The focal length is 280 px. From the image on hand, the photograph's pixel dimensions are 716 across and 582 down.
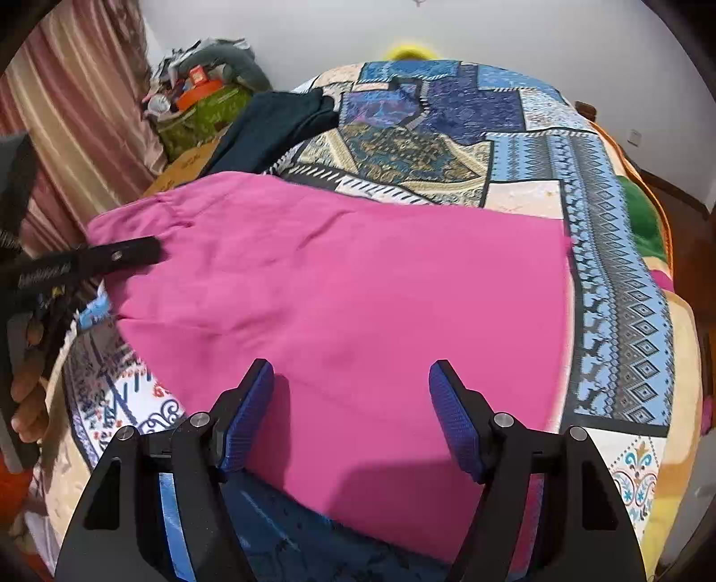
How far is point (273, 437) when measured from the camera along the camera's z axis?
0.341 ft

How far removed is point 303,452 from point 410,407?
5.1cm

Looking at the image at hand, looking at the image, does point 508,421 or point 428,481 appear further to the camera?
point 428,481

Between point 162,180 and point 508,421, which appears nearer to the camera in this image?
point 508,421

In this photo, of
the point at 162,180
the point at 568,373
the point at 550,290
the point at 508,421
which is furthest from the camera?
the point at 162,180

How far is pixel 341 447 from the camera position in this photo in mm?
104

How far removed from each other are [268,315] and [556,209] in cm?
28.3

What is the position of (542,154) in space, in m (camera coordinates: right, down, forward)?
(0.258, -0.190, 0.265)

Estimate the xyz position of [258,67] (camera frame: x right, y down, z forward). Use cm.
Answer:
(-52.5, -132.7, 112.3)

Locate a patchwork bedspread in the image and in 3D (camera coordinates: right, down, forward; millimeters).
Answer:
(447, 148), at (143, -216, 342)

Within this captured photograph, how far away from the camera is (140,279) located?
145 millimetres

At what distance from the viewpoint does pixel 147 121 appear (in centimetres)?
117.4

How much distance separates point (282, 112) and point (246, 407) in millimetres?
495

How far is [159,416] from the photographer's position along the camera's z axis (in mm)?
103

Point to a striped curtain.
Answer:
[75, 112]

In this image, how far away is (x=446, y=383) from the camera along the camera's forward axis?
0.095m

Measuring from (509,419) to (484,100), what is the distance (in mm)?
537

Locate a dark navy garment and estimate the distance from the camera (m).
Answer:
(273,125), 0.387 m

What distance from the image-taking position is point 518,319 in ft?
0.439

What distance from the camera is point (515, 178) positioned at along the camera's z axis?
10.61 inches
